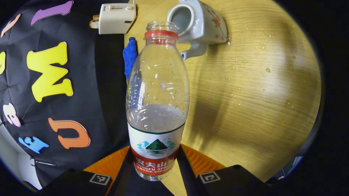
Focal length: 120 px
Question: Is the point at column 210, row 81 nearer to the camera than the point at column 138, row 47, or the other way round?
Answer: The point at column 210, row 81

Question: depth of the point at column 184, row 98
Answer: 4.0 inches

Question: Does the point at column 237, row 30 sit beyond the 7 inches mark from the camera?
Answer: No

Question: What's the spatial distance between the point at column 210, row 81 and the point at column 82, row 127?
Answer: 28.5 inches

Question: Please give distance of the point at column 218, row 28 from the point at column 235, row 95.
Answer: 3.9 inches

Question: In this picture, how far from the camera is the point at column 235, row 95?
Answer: 5.5 inches

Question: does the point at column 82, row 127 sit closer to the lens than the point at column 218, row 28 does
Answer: No

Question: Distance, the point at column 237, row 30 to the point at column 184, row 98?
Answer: 5.0 inches

